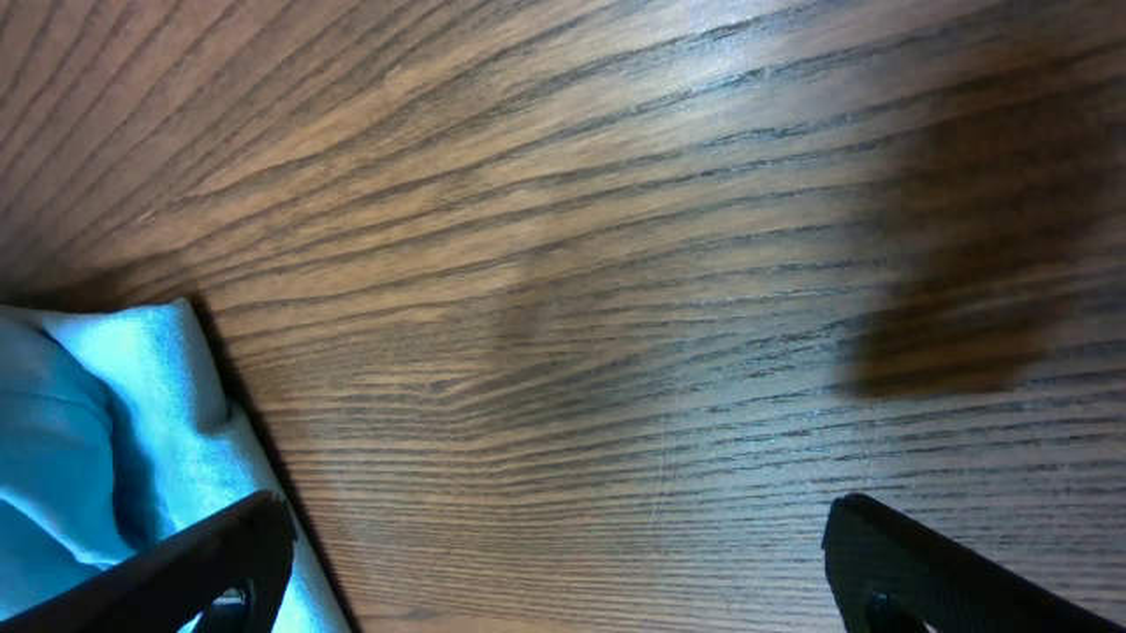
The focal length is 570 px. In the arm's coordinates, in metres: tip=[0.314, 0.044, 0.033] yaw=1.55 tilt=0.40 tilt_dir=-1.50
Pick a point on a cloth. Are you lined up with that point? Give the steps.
Cloth: pixel (131, 451)
Going straight down, the gripper lands at: (631, 387)
Gap right in the image: about -0.191 m
Gap up in the image: about -0.071 m
Image right, in the arm's axes = (cos(yaw), sin(yaw)) = (cos(1.55), sin(1.55)) = (0.021, 1.000)
Image up, in the arm's axes = (-sin(yaw), cos(yaw)) = (-1.000, 0.021)
Move = gap right * image right + gap up * image up = -0.191 * (0.021, 1.000) + (-0.071) * (-1.000, 0.021) = (0.067, -0.192) m
Goal = tip + move = (0.314, 0.044) + (0.067, -0.192) = (0.381, -0.148) m
Distance to move = sqrt(0.067^2 + (-0.192)^2) = 0.203 m
Lined up (within 0.02 m)? 0.203 >= 0.02, so no
